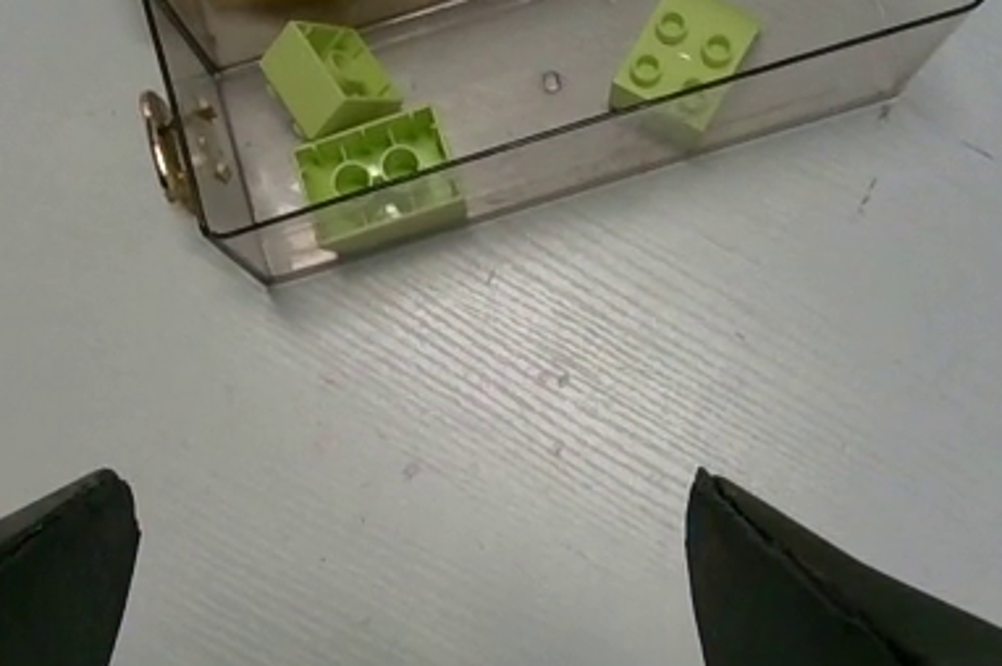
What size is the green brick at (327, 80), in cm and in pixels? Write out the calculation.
True size ≈ 3.6 cm
Edge pixels: (290, 24), (357, 124)
Size in pixels = √((357 - 290)² + (124 - 24)²) = 120 px
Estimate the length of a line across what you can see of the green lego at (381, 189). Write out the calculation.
True size ≈ 3.8 cm
Edge pixels: (363, 126), (396, 239)
Size in pixels = √((396 - 363)² + (239 - 126)²) = 118 px
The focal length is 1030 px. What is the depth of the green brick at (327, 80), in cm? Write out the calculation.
Depth = focal length · true size / size in pixels = 1030 · 3.6 / 120 = 30.9 cm
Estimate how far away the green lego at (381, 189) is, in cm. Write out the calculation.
Depth = focal length · true size / size in pixels = 1030 · 3.8 / 118 = 33.2 cm
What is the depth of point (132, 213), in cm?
35.0
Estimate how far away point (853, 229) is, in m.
0.33
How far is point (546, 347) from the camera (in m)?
0.33
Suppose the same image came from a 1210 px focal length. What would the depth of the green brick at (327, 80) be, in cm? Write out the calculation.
Depth = focal length · true size / size in pixels = 1210 · 3.6 / 120 = 36.3 cm
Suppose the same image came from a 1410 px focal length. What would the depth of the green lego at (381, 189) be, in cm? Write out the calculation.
Depth = focal length · true size / size in pixels = 1410 · 3.8 / 118 = 45.4 cm
